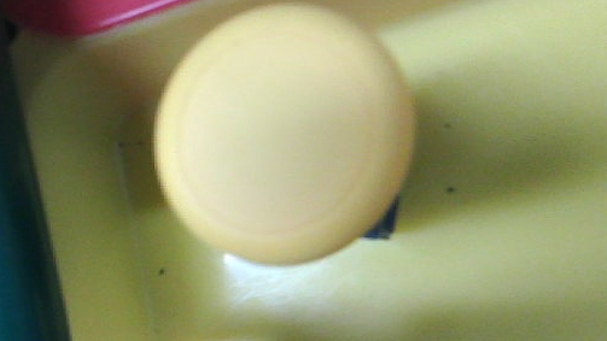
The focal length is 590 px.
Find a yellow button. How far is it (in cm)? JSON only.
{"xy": [286, 111], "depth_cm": 8.6}
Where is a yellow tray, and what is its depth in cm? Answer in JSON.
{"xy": [492, 290], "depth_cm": 15.1}
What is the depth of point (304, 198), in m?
0.086
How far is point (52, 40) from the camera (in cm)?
14.7
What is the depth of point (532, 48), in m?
0.148
